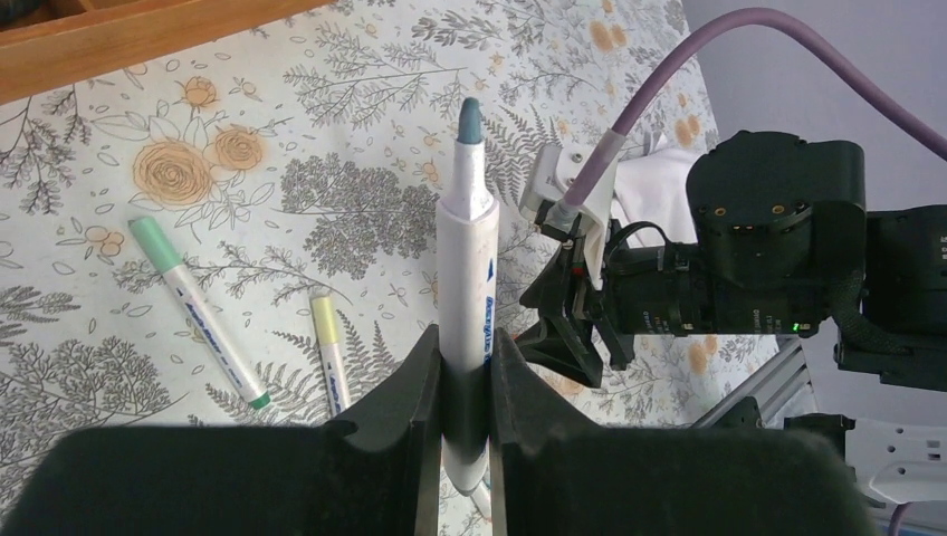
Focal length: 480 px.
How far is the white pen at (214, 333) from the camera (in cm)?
26.1
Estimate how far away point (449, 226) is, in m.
0.091
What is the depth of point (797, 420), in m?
0.507
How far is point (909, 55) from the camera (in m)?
0.596
